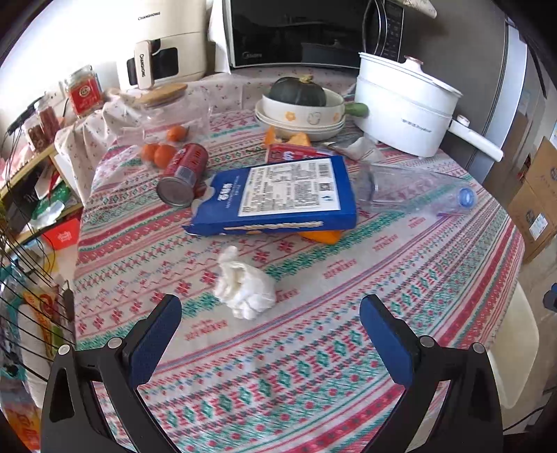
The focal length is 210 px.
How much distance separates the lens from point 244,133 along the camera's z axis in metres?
0.372

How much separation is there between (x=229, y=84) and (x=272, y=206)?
1.183 feet

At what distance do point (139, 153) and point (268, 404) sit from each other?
431 millimetres

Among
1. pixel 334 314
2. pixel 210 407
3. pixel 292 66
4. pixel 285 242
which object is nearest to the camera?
pixel 210 407

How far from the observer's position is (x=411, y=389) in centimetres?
4.2

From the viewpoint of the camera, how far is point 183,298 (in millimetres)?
183

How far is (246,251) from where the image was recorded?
0.712ft

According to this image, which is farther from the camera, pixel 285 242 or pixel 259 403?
pixel 285 242

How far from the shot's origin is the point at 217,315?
17.5 centimetres

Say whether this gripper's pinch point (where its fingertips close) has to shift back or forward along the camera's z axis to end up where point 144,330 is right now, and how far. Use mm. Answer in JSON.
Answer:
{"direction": "back", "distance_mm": 60}

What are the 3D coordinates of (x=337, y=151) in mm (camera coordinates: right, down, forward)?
(104, -136, 316)

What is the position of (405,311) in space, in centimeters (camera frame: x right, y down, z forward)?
(13.1, 7.5, 17.2)

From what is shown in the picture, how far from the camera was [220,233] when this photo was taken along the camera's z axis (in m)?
0.213

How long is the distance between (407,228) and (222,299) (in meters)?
0.231

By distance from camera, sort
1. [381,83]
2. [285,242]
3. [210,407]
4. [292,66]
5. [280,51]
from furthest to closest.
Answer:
[292,66] → [280,51] → [381,83] → [285,242] → [210,407]

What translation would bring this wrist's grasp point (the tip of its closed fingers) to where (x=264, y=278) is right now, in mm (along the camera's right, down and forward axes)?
(-6, -1, 34)

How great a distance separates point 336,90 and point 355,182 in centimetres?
37.7

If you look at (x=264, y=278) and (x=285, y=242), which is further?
(x=285, y=242)

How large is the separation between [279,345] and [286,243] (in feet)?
0.341

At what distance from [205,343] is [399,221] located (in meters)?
0.259

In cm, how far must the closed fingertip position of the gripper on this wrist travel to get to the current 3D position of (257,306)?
4.4

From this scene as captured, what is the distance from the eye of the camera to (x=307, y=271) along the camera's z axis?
203mm

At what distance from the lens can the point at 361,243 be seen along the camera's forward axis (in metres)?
0.223

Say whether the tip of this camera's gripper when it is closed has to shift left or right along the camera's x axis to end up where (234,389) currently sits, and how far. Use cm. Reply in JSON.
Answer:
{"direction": "left", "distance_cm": 3.0}

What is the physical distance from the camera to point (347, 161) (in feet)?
1.034

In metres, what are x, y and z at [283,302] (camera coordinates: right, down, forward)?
(0.010, 0.060, 0.184)
